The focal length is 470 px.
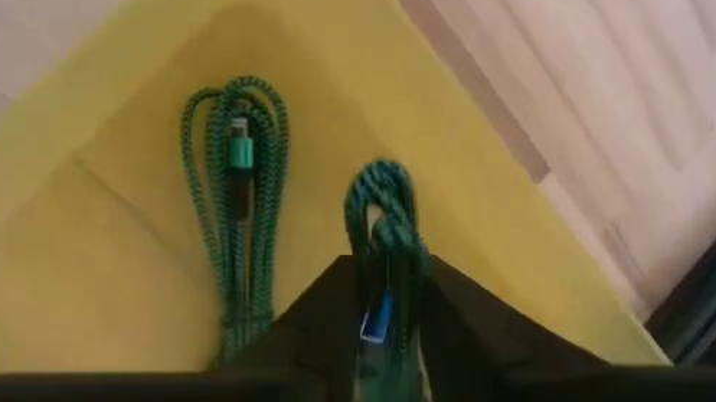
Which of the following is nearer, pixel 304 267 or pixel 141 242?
pixel 141 242

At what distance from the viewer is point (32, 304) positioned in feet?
0.53

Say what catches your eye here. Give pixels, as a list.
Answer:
- coiled green cable [385,226]

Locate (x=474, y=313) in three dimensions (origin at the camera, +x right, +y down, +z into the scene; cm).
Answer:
(1.9, 1.8, 7.6)

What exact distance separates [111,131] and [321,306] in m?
0.12

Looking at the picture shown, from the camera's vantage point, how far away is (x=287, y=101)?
0.587 feet

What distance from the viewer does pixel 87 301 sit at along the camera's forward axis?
0.549 ft

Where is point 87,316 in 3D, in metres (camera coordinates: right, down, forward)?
(-0.099, 0.042, 0.168)

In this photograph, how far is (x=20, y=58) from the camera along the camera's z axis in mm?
148

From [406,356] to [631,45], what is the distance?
20.9cm

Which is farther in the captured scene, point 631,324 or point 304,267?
point 631,324

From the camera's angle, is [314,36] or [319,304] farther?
[314,36]

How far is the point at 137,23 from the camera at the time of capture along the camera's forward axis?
0.16 meters

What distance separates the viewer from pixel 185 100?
166mm

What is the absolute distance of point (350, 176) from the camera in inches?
7.60

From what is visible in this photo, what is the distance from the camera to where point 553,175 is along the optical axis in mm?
230

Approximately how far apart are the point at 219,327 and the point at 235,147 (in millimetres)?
73

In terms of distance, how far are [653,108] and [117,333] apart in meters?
0.27
